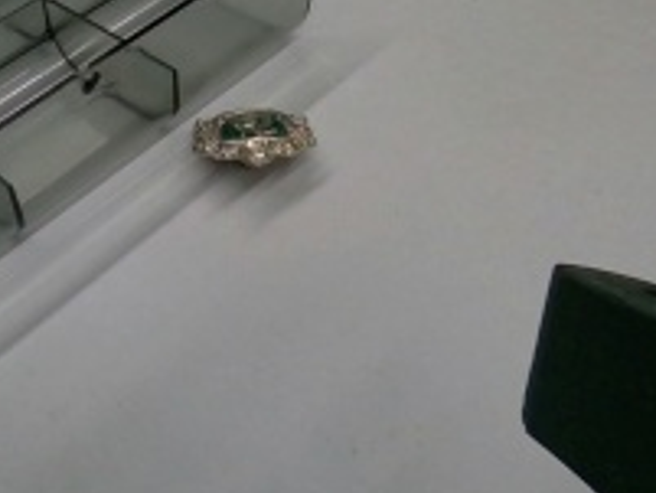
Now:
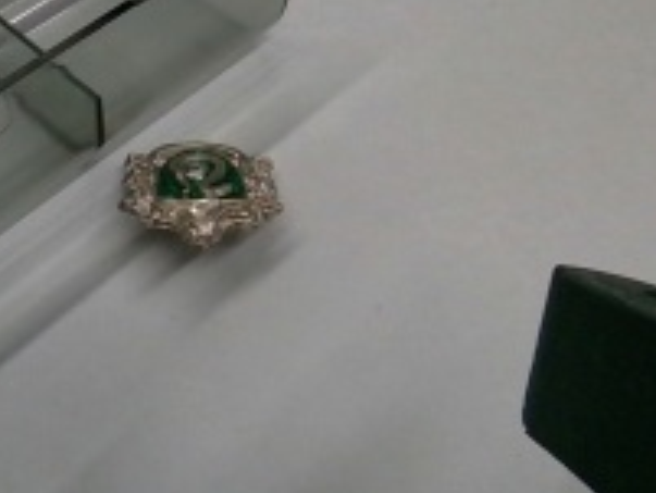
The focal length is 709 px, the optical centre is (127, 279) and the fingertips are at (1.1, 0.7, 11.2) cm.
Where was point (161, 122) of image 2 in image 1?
[219, 100]
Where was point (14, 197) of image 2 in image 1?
[110, 156]
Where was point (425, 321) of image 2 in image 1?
[435, 218]
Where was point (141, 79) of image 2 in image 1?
[201, 71]
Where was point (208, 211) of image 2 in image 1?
[261, 144]
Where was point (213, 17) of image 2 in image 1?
[252, 22]
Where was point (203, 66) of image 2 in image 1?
[248, 58]
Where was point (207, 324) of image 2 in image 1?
[266, 229]
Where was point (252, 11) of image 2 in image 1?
[282, 14]
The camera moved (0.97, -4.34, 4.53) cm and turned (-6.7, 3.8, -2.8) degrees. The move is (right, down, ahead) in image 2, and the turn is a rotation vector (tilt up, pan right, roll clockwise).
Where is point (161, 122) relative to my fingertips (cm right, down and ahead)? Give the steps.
In image 1: (219, 100)
Lens distortion: small
Without the rotation = (219, 100) rotated by (6.7, -3.8, 2.8) degrees = (185, 14)
Parallax in y = 14 - 122 = -108 px
Pixels from centre = 14 - 279 = -265 px
Depth = (focal length * move down - pixels from centre * move ahead) / parallax = (709 * (-4.34) - (-265) * 4.53) / (-108) = (-3077.06 - (-1200.45)) / (-108) = -1876.61 / (-108) = 17.4 cm
Right of the camera = (x - centre x) * depth / focal length = (161 - 127) * 17.4 / 709 = 0.8 cm
Down from the camera = (y - centre y) * depth / focal length = (122 - 279) * 17.4 / 709 = -3.9 cm
From the fingertips = (right, down, depth) - fingertips = (0.8, -3.9, 17.4) - (1.1, 0.7, 11.2) = (-0.3, -4.6, 6.2) cm
Would the fingertips close on that exact spot? no
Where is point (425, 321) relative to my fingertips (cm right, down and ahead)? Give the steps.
In image 1: (435, 218)
Lens distortion: small
Without the rotation = (435, 218) rotated by (6.7, -3.8, 2.8) degrees = (389, 150)
Parallax in y = 150 - 321 = -171 px
Pixels from centre = 150 - 279 = -129 px
Depth = (focal length * move down - pixels from centre * move ahead) / parallax = (709 * (-4.34) - (-129) * 4.53) / (-171) = (-3077.06 - (-584.37)) / (-171) = -2492.69 / (-171) = 14.6 cm
Right of the camera = (x - centre x) * depth / focal length = (425 - 127) * 14.6 / 709 = 6.1 cm
Down from the camera = (y - centre y) * depth / focal length = (321 - 279) * 14.6 / 709 = 0.9 cm
From the fingertips = (right, down, depth) - fingertips = (6.1, 0.9, 14.6) - (1.1, 0.7, 11.2) = (5.0, 0.2, 3.4) cm
Would the fingertips close on that exact spot? no
